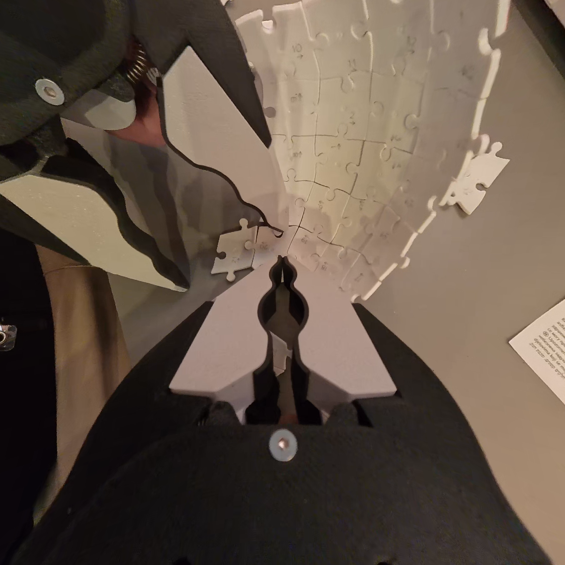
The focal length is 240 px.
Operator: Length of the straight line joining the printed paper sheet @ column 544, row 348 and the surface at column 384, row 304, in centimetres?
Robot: approx 8.8 centimetres
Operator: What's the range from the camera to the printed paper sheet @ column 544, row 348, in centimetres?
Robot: 13.3 centimetres.
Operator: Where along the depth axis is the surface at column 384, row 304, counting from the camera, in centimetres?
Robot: Around 14.6 centimetres.
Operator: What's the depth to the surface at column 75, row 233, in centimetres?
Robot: About 10.0 centimetres from the camera.
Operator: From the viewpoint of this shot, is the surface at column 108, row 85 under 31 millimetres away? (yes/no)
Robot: No.
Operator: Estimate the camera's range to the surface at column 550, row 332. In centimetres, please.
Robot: About 13.4 centimetres.
